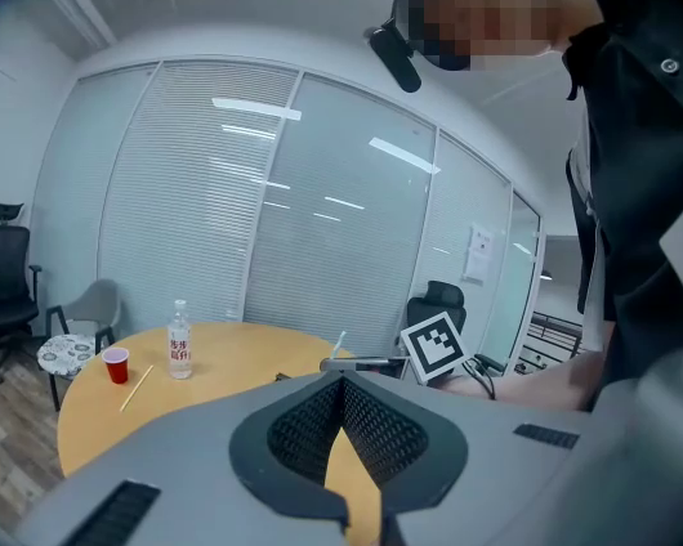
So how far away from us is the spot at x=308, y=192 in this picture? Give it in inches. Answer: Maybe 43.2 in.
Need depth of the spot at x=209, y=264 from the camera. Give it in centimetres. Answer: Approximately 99.5 cm.
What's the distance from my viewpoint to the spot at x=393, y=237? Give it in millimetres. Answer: About 1281 mm.
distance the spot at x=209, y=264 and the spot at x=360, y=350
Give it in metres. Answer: The distance is about 1.132 m.
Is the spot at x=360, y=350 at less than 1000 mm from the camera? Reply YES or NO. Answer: NO
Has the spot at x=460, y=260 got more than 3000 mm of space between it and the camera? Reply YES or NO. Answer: NO
